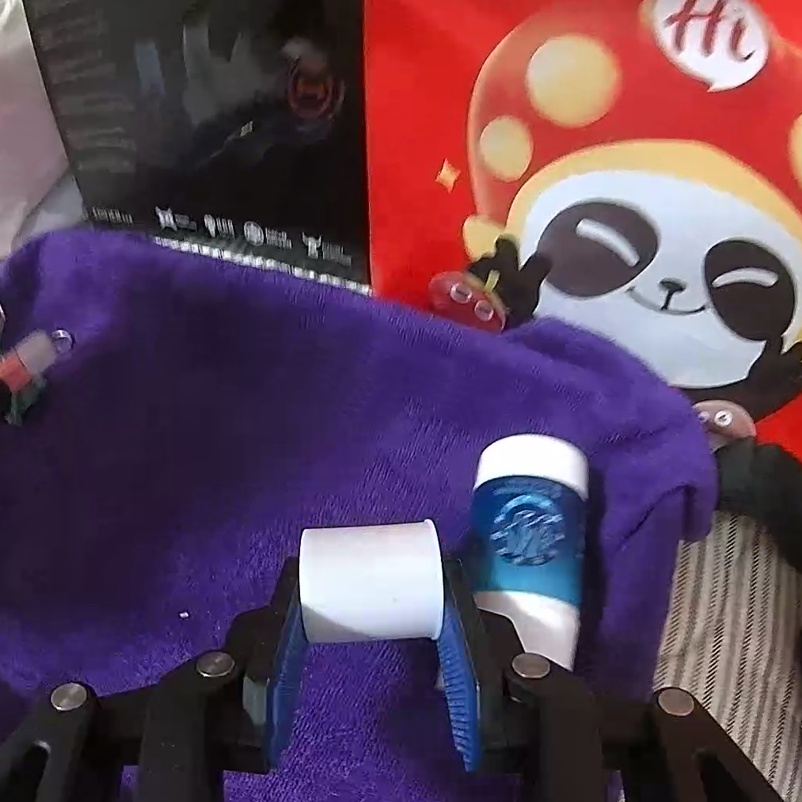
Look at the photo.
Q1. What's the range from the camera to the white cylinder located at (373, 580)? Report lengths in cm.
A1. 10.0 centimeters

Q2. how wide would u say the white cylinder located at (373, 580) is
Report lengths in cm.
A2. 3.0 centimeters

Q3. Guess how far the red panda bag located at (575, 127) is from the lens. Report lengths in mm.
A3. 109 millimeters

